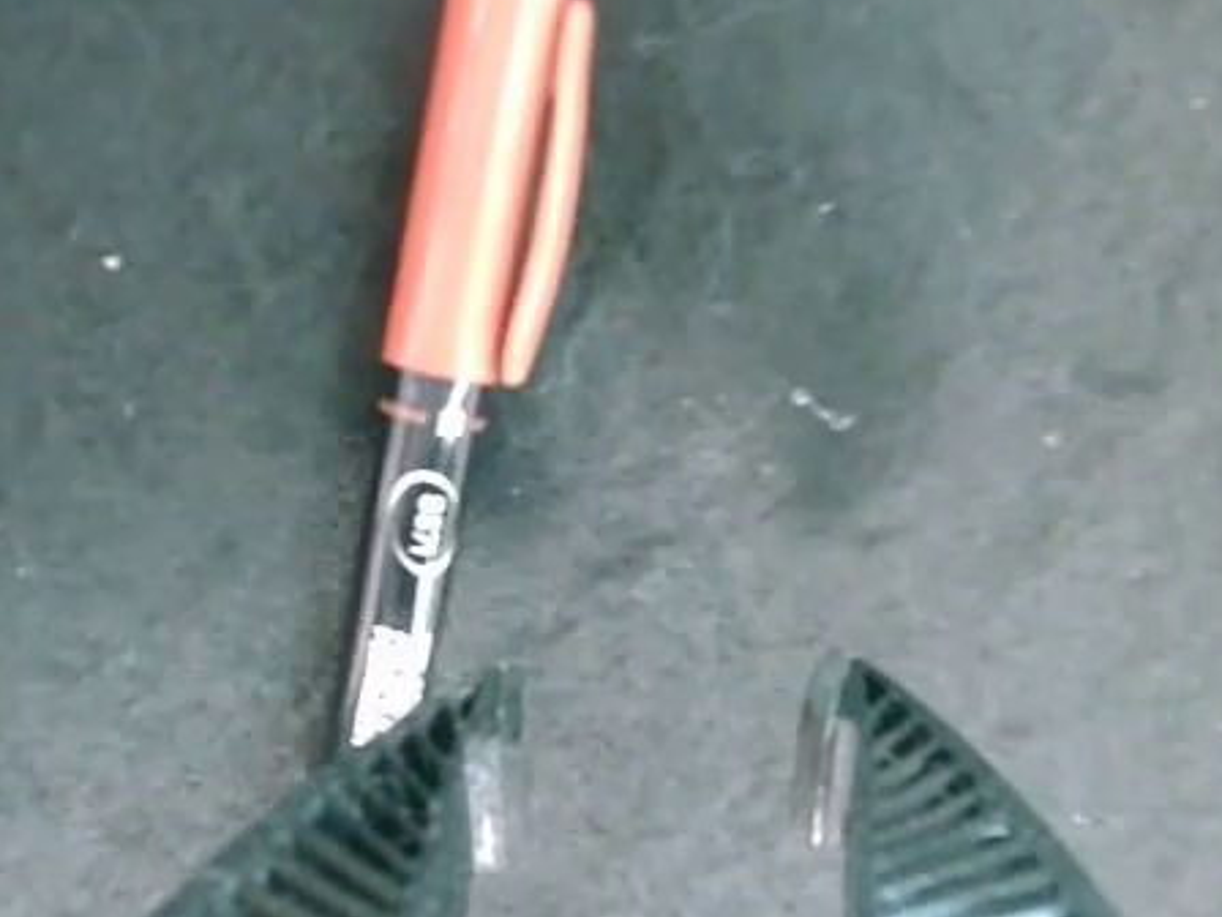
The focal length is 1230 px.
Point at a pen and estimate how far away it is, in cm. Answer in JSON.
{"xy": [505, 115], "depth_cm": 12.4}
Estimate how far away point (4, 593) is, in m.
0.133
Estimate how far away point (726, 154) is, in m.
0.139
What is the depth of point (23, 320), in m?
0.126
